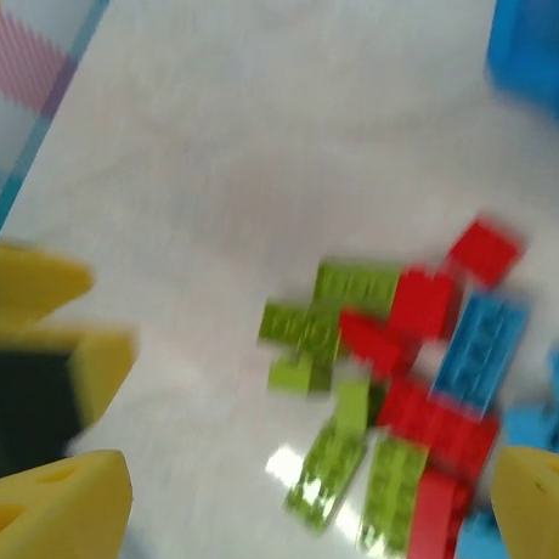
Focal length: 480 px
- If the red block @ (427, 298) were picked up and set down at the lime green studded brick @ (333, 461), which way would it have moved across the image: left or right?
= left
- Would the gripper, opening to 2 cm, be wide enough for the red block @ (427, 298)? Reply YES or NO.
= NO
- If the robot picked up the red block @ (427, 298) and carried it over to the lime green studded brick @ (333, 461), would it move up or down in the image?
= down
